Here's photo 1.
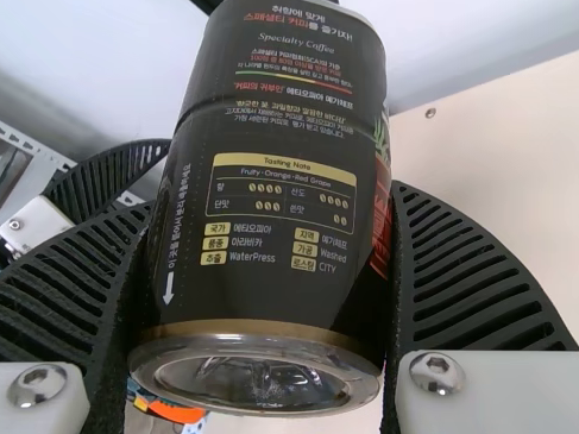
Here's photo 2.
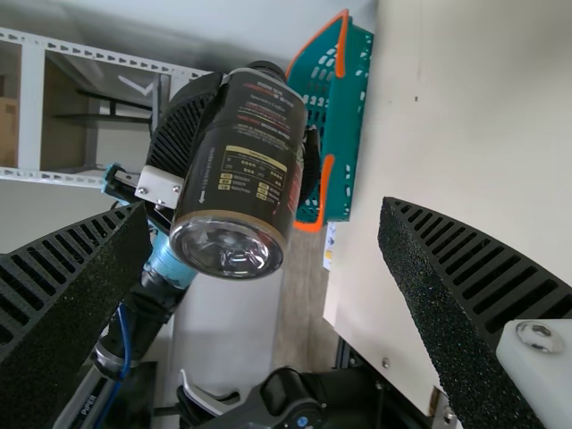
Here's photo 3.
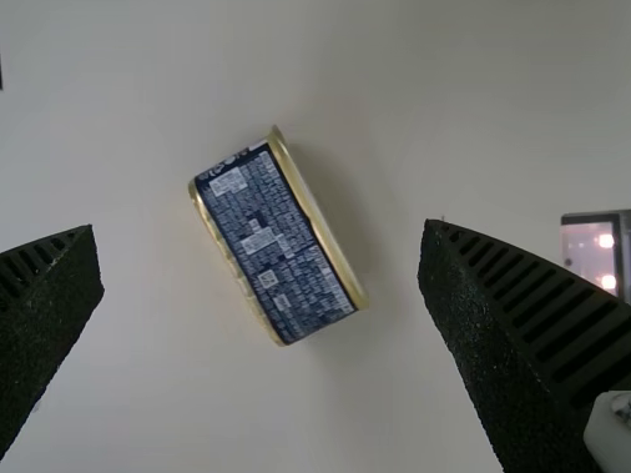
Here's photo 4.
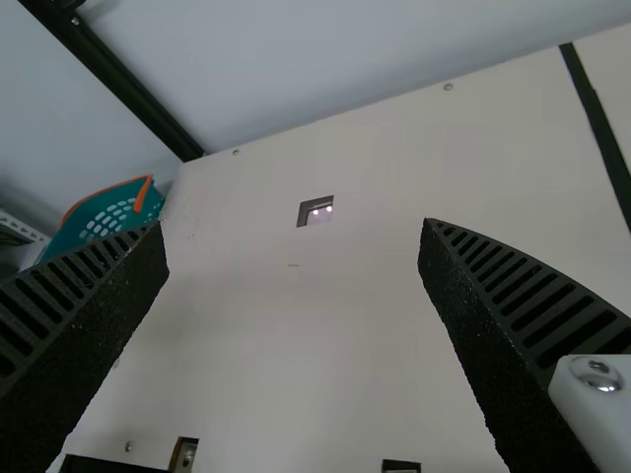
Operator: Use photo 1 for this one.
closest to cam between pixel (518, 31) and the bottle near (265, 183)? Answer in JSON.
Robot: {"value": "bottle near (265, 183)"}
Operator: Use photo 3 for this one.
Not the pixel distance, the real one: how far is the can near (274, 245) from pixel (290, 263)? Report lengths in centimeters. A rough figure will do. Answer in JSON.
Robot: {"value_cm": 1}
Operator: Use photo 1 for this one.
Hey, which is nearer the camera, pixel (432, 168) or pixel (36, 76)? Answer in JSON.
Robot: {"value": "pixel (432, 168)"}
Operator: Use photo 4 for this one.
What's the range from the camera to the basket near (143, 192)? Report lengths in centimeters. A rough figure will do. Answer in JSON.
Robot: {"value_cm": 80}
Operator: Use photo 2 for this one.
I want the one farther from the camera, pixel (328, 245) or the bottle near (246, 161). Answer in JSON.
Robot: {"value": "pixel (328, 245)"}
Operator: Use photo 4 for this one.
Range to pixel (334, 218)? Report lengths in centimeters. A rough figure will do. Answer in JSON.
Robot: {"value_cm": 59}
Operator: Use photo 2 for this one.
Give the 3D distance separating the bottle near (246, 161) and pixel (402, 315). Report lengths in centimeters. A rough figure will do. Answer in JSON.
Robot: {"value_cm": 37}
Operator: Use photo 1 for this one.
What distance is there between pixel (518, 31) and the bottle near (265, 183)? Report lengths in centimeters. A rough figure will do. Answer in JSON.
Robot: {"value_cm": 51}
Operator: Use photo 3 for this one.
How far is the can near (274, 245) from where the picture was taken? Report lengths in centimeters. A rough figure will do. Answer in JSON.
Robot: {"value_cm": 22}
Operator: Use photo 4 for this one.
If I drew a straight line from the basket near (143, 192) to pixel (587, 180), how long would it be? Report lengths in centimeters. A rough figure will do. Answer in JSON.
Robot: {"value_cm": 76}
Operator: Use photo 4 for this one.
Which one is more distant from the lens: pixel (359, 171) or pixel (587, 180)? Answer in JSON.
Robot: {"value": "pixel (359, 171)"}
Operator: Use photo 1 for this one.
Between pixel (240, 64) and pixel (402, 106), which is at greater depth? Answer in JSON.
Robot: {"value": "pixel (402, 106)"}
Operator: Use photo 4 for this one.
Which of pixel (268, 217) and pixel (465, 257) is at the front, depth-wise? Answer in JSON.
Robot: {"value": "pixel (465, 257)"}
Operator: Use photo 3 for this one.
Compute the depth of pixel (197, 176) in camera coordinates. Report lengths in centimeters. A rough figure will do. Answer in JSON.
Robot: {"value_cm": 23}
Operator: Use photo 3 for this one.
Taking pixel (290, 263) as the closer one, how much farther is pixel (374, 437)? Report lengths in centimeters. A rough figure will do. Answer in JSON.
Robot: {"value_cm": 6}
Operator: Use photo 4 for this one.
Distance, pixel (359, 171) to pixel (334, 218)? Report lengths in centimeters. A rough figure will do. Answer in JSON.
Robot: {"value_cm": 9}
